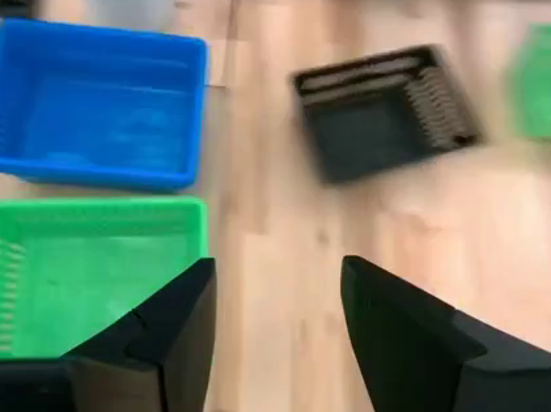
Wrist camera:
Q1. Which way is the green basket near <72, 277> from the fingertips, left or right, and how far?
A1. left 0.139 metres

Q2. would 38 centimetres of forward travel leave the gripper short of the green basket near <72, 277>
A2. no

